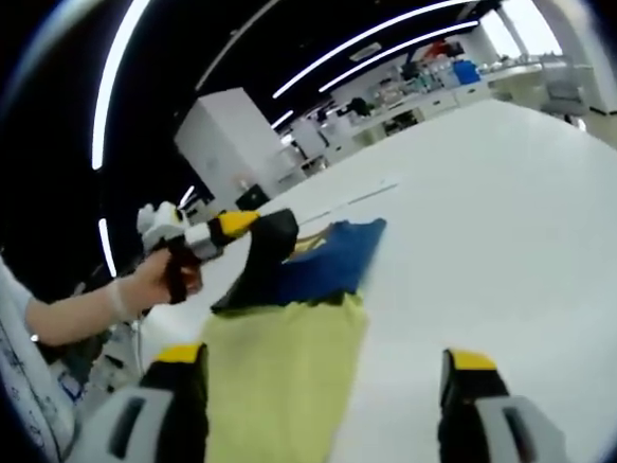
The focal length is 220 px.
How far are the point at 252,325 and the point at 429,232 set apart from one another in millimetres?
269

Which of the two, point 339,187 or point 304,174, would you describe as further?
point 304,174

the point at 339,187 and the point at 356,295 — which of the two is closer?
the point at 356,295

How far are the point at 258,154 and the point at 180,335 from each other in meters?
2.732

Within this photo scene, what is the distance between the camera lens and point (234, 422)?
0.162 metres

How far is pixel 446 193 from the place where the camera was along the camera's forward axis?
0.281 m

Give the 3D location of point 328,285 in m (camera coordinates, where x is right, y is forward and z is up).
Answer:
(0.024, 0.265, -0.066)

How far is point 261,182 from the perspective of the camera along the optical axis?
9.099ft

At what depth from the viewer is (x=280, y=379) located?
7.21 inches

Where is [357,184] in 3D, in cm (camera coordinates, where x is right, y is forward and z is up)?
(12.9, 57.4, 12.5)

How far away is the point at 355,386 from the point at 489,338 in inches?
4.16

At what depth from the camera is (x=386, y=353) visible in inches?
5.77

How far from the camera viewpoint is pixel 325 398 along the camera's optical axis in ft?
0.460

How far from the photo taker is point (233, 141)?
2.620 metres

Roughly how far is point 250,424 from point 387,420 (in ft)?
0.459

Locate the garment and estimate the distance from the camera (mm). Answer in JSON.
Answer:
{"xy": [327, 266], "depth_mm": 307}

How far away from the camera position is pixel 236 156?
2.692 metres

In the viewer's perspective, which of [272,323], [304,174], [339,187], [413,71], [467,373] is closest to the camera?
[467,373]
